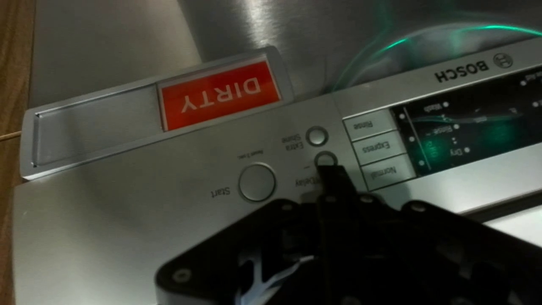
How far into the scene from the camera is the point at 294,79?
0.699 feet

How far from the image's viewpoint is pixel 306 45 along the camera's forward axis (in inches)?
8.87

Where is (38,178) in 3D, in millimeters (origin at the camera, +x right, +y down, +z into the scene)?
(-143, 15, 189)

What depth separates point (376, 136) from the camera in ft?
0.598

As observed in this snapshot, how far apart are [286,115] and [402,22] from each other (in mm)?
121

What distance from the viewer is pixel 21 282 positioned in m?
0.167

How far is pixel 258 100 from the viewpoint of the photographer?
204mm

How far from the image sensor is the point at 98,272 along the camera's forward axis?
167mm

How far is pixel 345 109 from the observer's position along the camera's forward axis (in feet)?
0.620

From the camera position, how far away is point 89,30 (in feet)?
0.807

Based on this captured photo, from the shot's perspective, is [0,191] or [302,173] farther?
[0,191]

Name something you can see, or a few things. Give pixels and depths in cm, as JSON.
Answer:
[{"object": "round emblem", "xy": [502, 60], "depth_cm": 19.6}, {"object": "Delay button", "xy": [325, 157], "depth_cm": 18.0}, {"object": "dark display", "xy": [474, 135], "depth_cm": 18.3}, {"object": "small button", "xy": [317, 136], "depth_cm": 18.4}, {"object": "largest round button", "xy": [257, 182], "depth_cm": 17.8}, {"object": "red tag", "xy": [219, 94], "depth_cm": 20.8}]

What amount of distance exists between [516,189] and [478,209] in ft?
0.079

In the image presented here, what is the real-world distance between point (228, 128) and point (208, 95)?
3.3 centimetres

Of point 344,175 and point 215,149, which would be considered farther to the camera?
point 215,149

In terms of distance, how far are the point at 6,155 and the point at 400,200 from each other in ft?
0.897

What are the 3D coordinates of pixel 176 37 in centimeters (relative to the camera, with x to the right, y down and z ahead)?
(-7.4, -8.8, 23.7)

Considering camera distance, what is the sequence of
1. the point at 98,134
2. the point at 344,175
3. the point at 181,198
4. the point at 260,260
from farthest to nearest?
1. the point at 98,134
2. the point at 181,198
3. the point at 344,175
4. the point at 260,260
